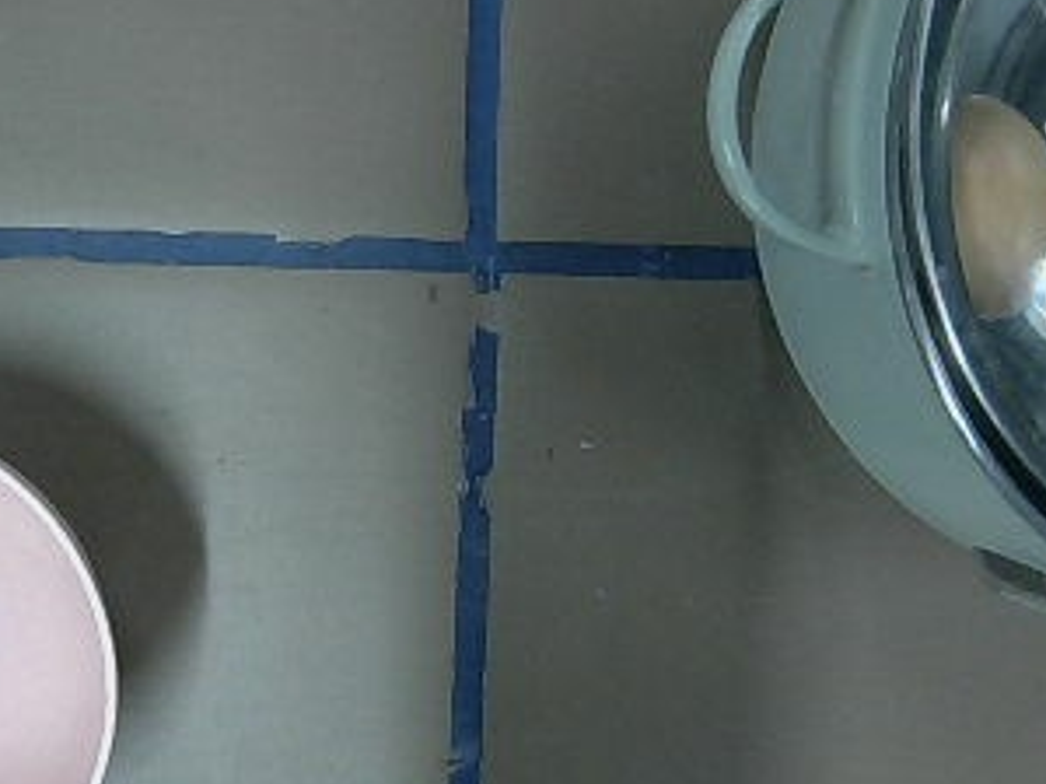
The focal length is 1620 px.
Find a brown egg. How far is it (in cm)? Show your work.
Pixel: (1005, 180)
Edges: (1007, 106), (1007, 313)
Size in pixels = 313 − 106 = 207 px
Physical size ≈ 5.3 cm
Distance = focal length × physical size / size in pixels = 1620 × 5.3 / 207 = 41.5 cm
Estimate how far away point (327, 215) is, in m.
0.485
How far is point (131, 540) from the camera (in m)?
0.496
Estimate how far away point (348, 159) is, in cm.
48.3
